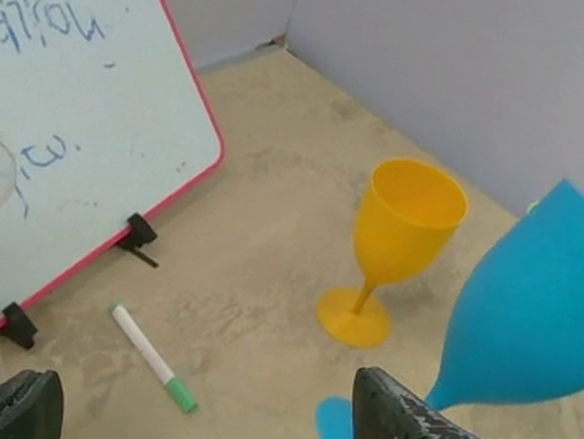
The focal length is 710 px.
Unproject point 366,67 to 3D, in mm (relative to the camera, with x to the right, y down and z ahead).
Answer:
(101, -210, 1015)

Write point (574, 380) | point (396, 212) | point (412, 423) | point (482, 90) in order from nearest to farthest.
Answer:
point (412, 423) → point (574, 380) → point (396, 212) → point (482, 90)

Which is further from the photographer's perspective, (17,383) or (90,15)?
(90,15)

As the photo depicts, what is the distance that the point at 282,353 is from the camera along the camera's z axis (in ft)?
2.105

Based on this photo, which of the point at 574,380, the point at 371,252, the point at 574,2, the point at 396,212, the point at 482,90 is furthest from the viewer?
the point at 482,90

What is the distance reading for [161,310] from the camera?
0.640 metres

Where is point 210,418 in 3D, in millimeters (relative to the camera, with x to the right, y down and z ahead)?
(-67, 163, 572)

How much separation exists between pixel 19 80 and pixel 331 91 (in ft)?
1.652

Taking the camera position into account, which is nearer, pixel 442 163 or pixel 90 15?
pixel 90 15

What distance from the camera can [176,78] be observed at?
28.50 inches

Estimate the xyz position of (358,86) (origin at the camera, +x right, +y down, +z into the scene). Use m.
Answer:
(0.092, -0.187, 1.036)

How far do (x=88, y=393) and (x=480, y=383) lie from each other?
0.346 metres

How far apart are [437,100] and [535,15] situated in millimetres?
164

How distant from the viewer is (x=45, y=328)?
59.2 centimetres

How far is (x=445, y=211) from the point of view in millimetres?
601

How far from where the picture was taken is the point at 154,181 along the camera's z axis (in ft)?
2.256

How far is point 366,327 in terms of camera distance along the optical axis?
691mm

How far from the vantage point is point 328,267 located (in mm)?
742

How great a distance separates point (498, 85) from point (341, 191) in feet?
0.781

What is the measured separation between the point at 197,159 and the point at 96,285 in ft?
0.574

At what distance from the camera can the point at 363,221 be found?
601 mm

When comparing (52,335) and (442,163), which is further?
(442,163)

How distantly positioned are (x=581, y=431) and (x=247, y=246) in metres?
0.365
